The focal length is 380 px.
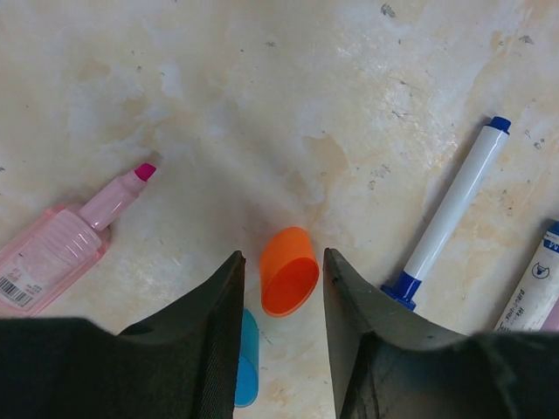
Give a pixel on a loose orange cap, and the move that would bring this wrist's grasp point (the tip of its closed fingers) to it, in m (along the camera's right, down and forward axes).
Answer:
[289, 271], offset (0.001, 0.002, -0.018)

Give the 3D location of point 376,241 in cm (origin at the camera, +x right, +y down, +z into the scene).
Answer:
(4.1, 1.4, 16.0)

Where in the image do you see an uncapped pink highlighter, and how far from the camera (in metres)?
[54,253], 0.139 metres

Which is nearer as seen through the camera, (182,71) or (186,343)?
(186,343)

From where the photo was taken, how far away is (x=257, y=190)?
15.2 cm

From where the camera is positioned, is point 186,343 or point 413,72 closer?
point 186,343

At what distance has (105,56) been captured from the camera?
0.443ft

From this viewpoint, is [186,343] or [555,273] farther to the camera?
[555,273]

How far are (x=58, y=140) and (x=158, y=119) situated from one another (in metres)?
0.038

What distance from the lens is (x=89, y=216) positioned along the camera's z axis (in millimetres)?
139

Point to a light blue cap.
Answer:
(247, 358)

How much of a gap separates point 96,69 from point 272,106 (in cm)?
6.4

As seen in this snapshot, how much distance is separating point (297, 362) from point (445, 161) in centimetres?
11.1

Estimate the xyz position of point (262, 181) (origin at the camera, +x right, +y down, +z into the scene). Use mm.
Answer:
(-7, -11, 151)

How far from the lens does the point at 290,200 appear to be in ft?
0.503

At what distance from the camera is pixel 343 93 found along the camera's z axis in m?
0.143

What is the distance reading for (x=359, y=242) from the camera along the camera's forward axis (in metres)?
0.160

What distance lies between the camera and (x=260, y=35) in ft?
0.446

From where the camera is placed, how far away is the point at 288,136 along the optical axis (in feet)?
0.480

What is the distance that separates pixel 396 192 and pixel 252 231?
0.061 metres
